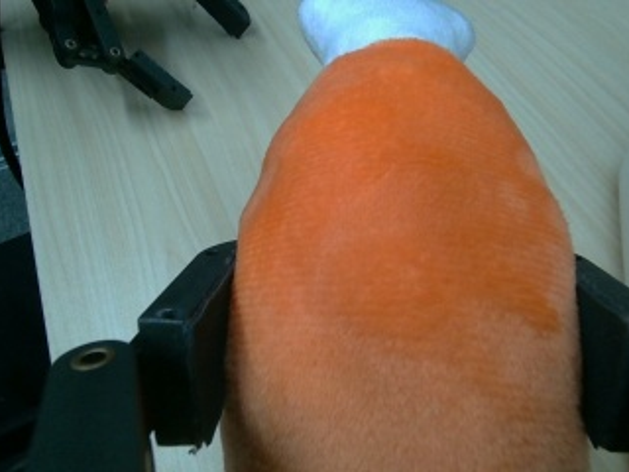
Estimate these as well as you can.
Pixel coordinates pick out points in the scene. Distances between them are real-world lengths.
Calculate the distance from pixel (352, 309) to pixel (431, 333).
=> About 1.2 cm.
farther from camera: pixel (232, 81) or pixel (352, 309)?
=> Pixel (232, 81).
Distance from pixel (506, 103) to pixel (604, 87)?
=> About 7.1 cm.
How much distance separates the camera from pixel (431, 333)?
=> About 6.4 cm.
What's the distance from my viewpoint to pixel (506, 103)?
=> About 27.9 cm.
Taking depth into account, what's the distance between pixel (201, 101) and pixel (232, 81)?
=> About 2.7 cm.
